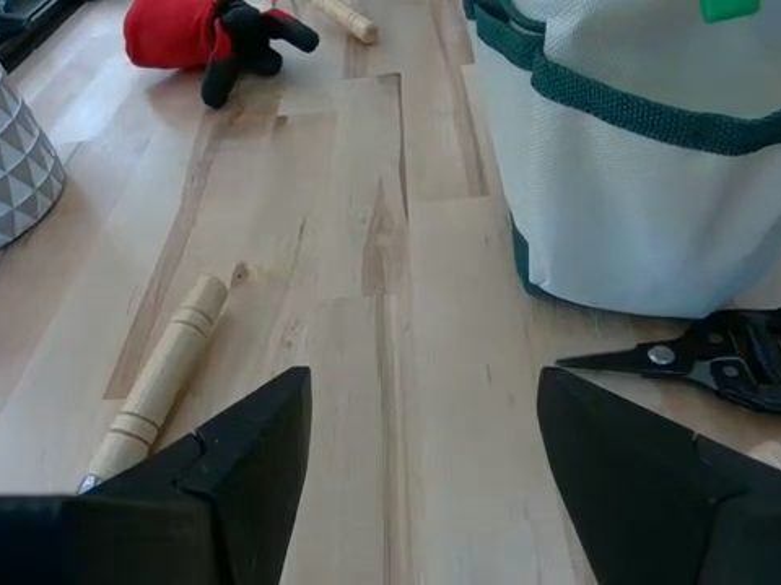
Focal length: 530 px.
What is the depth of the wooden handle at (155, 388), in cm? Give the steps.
True size ≈ 1.6 cm
Edges: (137, 379), (174, 399)
Apparent size = √((174 − 137)² + (399 − 379)²) = 42 px
Distance from the camera = focal length × true size / apparent size = 530 × 1.6 / 42 = 20.2 cm
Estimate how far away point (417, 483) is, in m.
0.179
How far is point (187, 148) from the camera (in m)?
0.349
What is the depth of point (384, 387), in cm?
20.6
